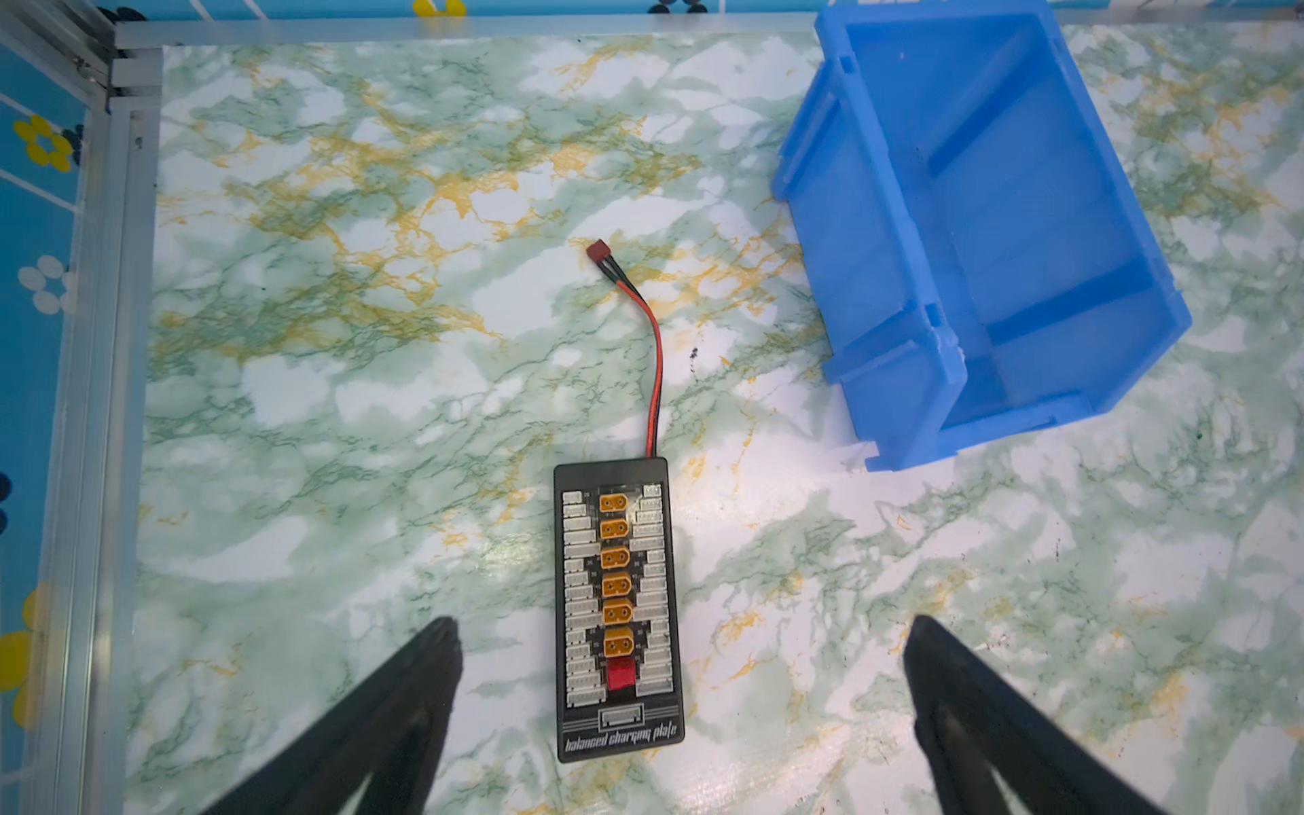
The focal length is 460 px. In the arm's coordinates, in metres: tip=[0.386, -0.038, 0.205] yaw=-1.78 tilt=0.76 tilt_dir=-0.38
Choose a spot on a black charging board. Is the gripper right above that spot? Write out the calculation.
Black charging board: at (618, 612)
Going straight down, the gripper lands at: (621, 567)
Offset right in the image ≈ -0.001 m
Offset up in the image ≈ -0.023 m
Image right, in the arm's axes = (cos(yaw), sin(yaw)) = (cos(-1.78), sin(-1.78)) = (-0.208, -0.978)
Image up, in the arm's axes = (-sin(yaw), cos(yaw)) = (0.978, -0.208)
Move = offset right × image right + offset up × image up = -0.001 × (-0.208, -0.978) + (-0.023) × (0.978, -0.208) = (-0.022, 0.006) m
Goal = tip + move = (0.386, -0.038) + (-0.022, 0.006) = (0.364, -0.032) m
Distance to move = √((-0.022)² + 0.006²) = 0.023 m
Lined up (within 0.02 m)? 0.023 ≥ 0.02, so no
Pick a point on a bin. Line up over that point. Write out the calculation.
Bin: at (873, 247)
Going straight down, the gripper lands at: (621, 567)
Offset right in the image ≈ 0.131 m
Offset up in the image ≈ 0.161 m
Image right, in the arm's axes = (cos(yaw), sin(yaw)) = (cos(-1.78), sin(-1.78)) = (-0.208, -0.978)
Image up, in the arm's axes = (-sin(yaw), cos(yaw)) = (0.978, -0.208)
Move = offset right × image right + offset up × image up = 0.131 × (-0.208, -0.978) + 0.161 × (0.978, -0.208) = (0.130, -0.162) m
Goal = tip + move = (0.386, -0.038) + (0.130, -0.162) = (0.516, -0.200) m
Distance to move = √(0.130² + (-0.162)²) = 0.208 m
Lined up before the move (within 0.02 m)? 0.208 ≥ 0.02, so no
